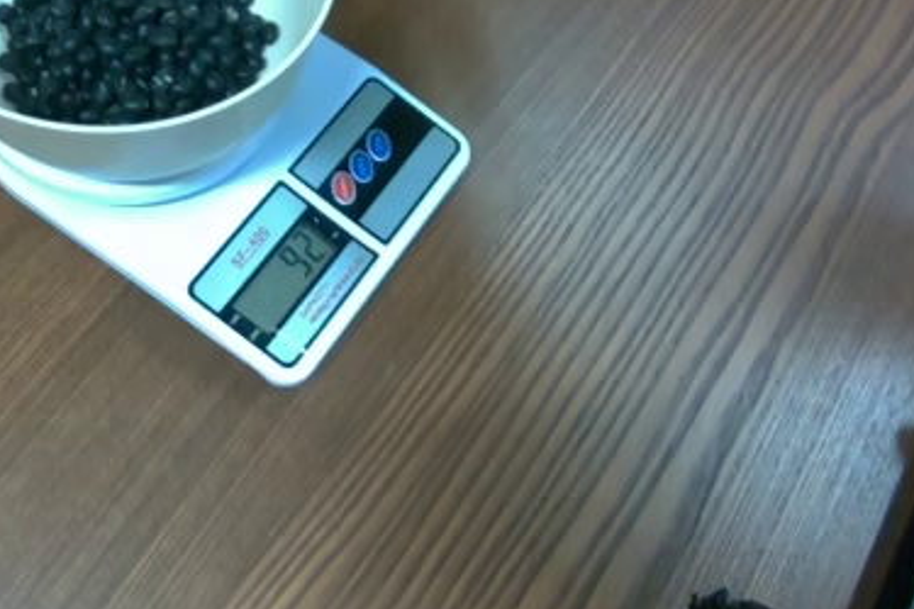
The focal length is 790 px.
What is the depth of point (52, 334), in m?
0.34
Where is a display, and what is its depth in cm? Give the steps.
Position in the image: (298, 264)
Edges: (251, 320), (321, 232)
Size in pixels = sqrt((321 - 251)**2 + (320 - 232)**2) = 112 px
True size ~ 5.0 cm
Distance = focal length * true size / size in pixels = 790 * 5.0 / 112 = 35.3 cm
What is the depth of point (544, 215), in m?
0.38
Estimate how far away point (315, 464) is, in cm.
33.4
